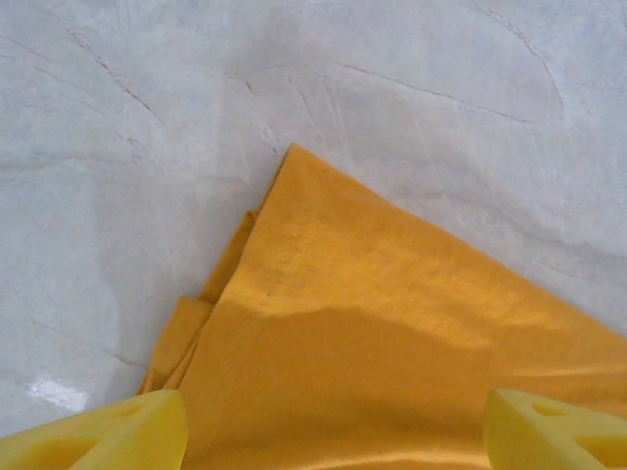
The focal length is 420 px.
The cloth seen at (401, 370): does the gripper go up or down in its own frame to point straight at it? down
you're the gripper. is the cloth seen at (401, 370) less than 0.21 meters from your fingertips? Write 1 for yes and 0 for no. 1
